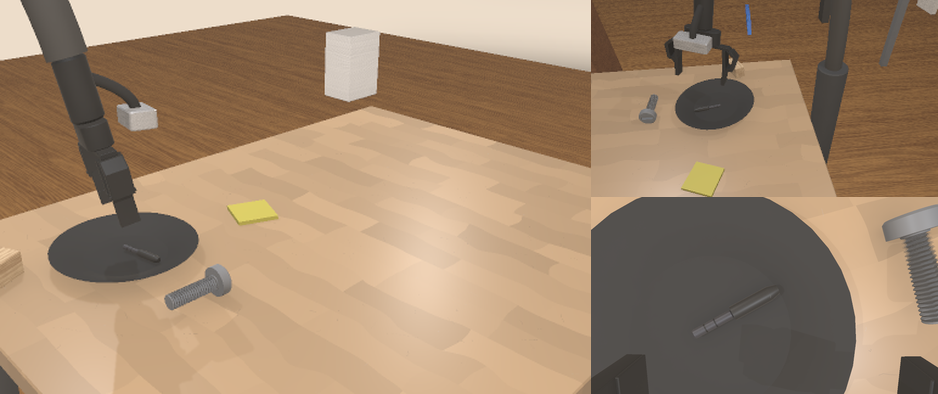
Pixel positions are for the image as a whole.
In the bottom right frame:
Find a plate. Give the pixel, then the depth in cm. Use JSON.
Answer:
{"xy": [695, 280], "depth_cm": 17.3}

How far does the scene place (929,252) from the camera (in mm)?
173

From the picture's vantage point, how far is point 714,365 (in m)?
0.175

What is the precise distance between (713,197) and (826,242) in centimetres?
8.8

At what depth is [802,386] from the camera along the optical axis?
0.177m

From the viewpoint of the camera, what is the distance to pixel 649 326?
0.554 ft

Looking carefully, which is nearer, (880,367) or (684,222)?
(684,222)

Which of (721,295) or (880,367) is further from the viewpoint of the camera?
(880,367)

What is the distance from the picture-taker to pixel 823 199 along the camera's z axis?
0.619 feet

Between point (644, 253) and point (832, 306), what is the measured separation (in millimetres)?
131

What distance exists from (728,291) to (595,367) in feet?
0.316

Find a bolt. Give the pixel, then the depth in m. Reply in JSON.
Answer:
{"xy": [922, 260], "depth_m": 0.172}

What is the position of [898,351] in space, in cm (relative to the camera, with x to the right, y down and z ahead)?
(10.7, 4.5, 19.9)

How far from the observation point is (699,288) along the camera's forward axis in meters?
0.173

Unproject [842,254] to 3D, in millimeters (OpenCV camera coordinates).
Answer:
(60, -31, 191)

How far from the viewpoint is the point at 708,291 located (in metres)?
0.174

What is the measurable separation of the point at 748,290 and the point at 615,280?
8.7 cm

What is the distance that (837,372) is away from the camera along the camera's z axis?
17.3cm
